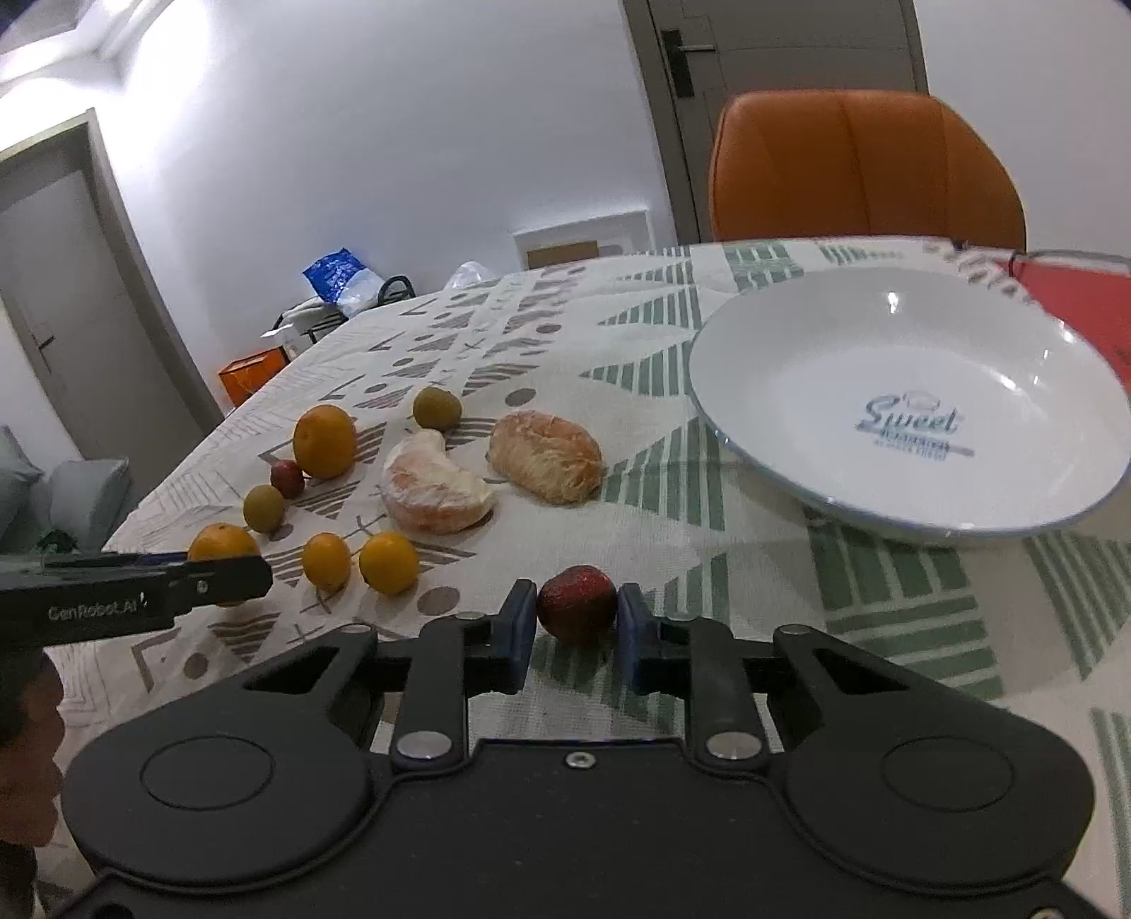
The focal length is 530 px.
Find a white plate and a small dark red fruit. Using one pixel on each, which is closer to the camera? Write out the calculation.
White plate: pixel (912, 353), depth: about 23.7 cm
Small dark red fruit: pixel (574, 613), depth: about 14.2 cm
Comparison: 14.2 < 23.7
Closer to the camera: small dark red fruit
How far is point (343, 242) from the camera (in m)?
1.81
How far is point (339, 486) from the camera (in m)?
0.28
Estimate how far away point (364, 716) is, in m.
0.07
